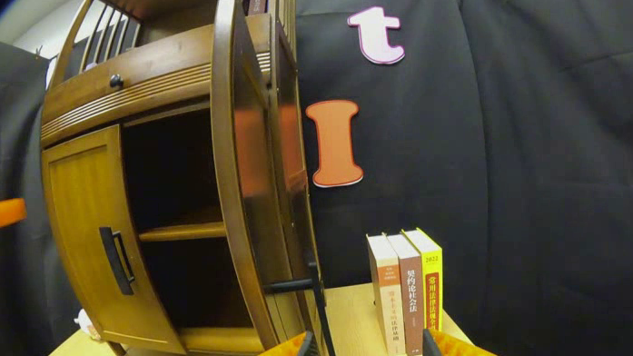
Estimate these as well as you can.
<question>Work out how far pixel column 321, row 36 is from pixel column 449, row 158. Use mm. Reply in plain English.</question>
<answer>704 mm or so.</answer>
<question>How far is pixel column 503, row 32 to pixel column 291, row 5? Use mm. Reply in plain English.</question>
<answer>It comes to 792 mm.</answer>
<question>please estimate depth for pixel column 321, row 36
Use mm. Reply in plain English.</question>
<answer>About 971 mm.</answer>
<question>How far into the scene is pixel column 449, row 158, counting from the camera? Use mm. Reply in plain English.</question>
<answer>I'd estimate 966 mm.</answer>
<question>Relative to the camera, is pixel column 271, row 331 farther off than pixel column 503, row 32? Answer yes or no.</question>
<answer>No</answer>
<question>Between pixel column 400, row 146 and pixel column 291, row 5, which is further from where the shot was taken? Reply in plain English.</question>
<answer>Pixel column 400, row 146 lies farther out.</answer>
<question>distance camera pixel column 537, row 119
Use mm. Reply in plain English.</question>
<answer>The depth is 717 mm.</answer>
